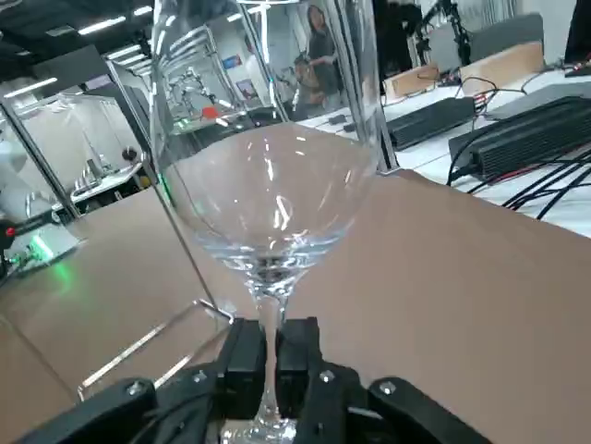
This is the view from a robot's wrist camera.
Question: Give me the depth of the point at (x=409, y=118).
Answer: 952 mm

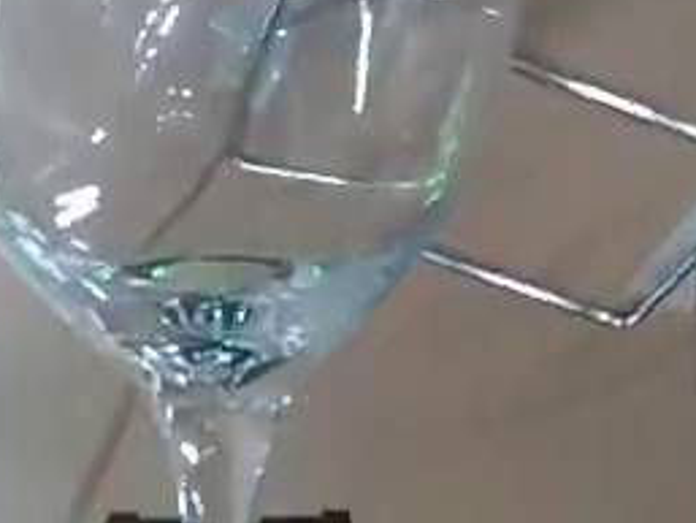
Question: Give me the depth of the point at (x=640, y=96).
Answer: 393 mm

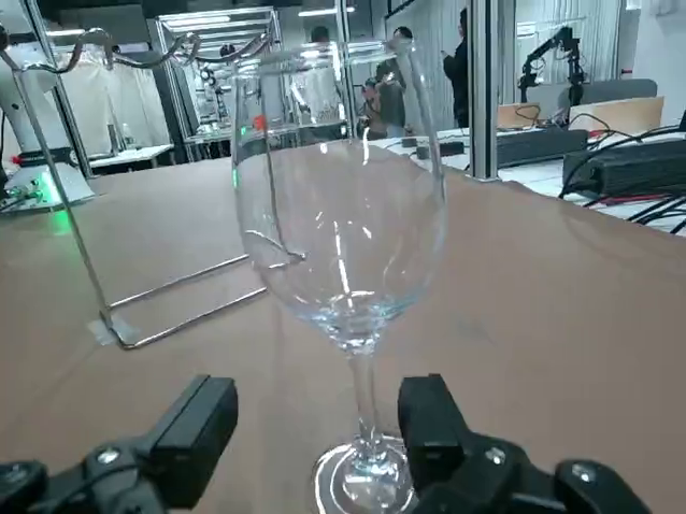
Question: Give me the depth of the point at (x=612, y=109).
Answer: 1170 mm

